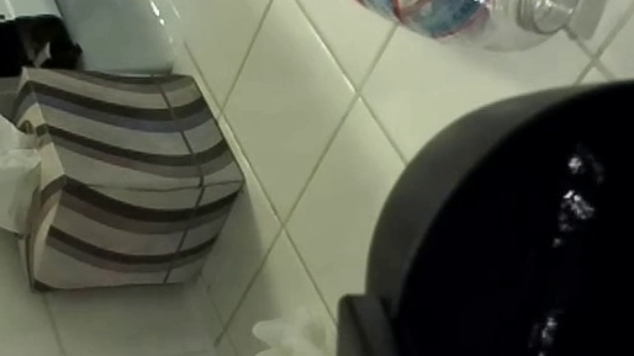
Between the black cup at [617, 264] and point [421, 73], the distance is 11.2 inches.
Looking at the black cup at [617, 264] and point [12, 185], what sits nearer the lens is the black cup at [617, 264].
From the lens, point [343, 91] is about 21.1 inches away.
